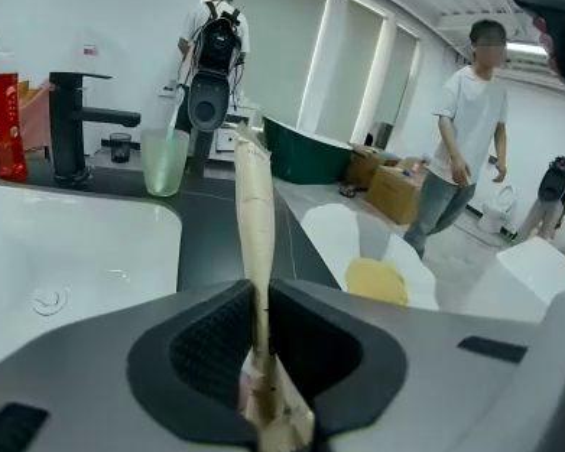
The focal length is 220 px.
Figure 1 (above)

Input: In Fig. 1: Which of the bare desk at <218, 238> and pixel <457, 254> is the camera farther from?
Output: Pixel <457, 254>.
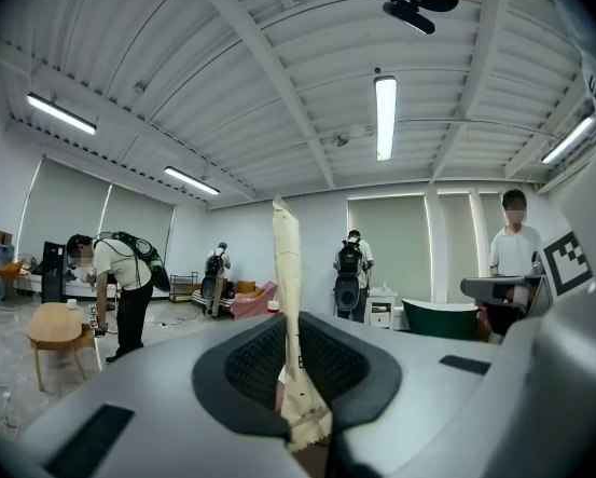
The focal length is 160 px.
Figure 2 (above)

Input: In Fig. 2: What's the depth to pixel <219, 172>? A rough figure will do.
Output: Around 109 inches.
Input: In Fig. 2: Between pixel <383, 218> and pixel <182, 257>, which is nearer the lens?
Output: Pixel <383, 218>.
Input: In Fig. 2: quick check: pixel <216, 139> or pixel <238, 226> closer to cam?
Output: Pixel <216, 139>.
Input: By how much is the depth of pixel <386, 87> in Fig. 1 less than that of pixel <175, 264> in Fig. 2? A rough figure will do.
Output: 28 inches.
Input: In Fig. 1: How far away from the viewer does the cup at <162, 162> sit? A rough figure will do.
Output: Around 11 inches.
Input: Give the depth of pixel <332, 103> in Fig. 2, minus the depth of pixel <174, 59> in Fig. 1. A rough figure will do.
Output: -11 inches.
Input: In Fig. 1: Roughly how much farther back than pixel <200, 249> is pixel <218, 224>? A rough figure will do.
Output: Around 2 inches.
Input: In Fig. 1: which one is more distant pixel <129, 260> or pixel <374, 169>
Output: Pixel <374, 169>.
